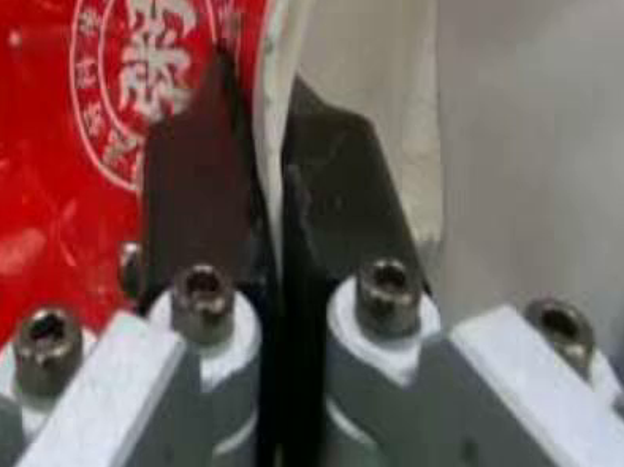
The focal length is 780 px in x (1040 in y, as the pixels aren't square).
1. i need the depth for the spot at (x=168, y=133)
approx. 105 millimeters
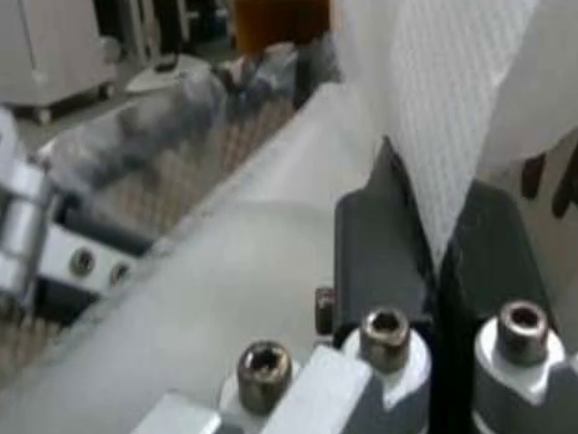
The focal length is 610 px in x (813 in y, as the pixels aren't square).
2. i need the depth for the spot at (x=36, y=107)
approx. 2391 millimeters
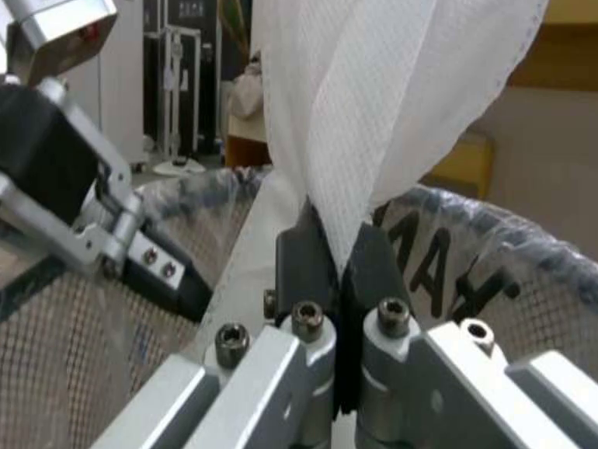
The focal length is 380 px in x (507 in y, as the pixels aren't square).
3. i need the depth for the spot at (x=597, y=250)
approx. 1546 millimeters
